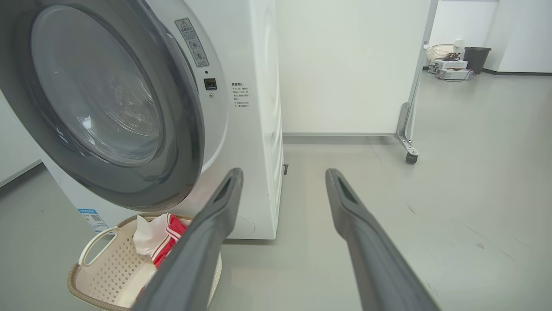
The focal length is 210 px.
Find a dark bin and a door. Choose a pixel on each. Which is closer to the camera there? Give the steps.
Dark bin: at (476, 58), depth: about 233.8 cm
Door: at (180, 130), depth: about 32.0 cm
Depths: 32.0 < 233.8
Closer to the camera: door
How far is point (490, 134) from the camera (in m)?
1.10
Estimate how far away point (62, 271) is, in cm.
56.9
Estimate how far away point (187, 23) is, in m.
0.34
